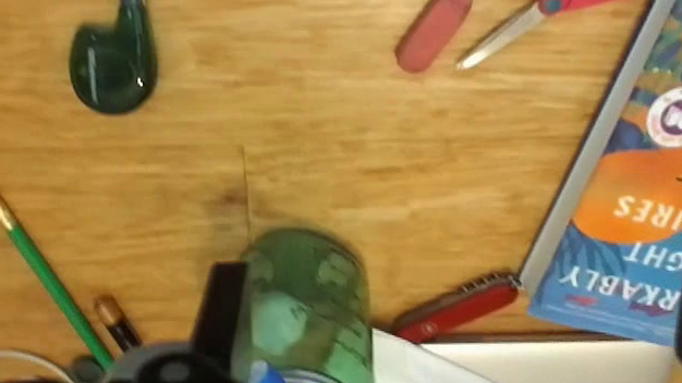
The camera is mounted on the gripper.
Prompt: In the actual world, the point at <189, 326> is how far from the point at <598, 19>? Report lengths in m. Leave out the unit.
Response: 0.341

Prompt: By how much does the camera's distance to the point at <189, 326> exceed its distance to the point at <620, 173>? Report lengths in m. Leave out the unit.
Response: 0.089

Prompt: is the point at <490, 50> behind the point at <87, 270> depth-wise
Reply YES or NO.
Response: NO

